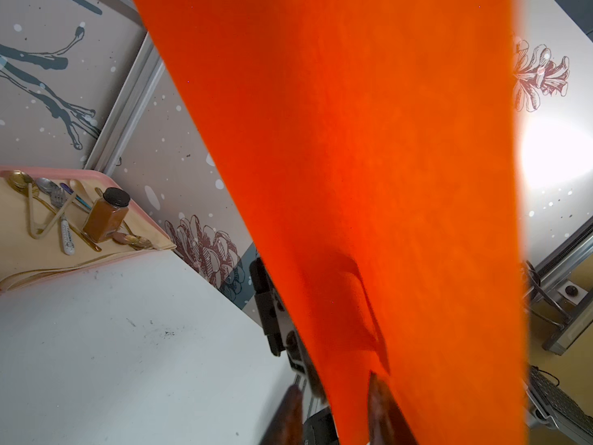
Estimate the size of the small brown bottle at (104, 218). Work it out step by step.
Actual span ≈ 11.5 cm
Edge pixels: (93, 241), (120, 189)
Span in the image = √((120 - 93)² + (241 - 189)²) = 59 px
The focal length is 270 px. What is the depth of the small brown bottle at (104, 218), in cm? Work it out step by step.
Depth = focal length · actual span / span in the image = 270 · 11.5 / 59 = 52.6 cm
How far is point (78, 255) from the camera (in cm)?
52.0
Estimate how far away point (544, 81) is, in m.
0.577
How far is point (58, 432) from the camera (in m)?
0.340
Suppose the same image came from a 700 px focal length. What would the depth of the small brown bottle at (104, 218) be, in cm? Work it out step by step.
Depth = focal length · actual span / span in the image = 700 · 11.5 / 59 = 136.4 cm
